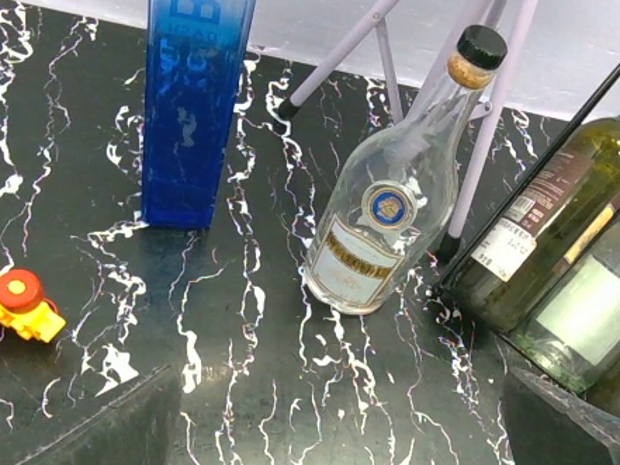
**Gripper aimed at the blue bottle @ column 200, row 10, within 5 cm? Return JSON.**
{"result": false}

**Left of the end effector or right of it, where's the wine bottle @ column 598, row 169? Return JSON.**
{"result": "right"}

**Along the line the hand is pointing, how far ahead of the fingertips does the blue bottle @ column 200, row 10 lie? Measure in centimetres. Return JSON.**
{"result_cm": 26.0}

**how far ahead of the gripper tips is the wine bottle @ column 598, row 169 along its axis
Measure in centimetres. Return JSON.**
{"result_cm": 30.8}

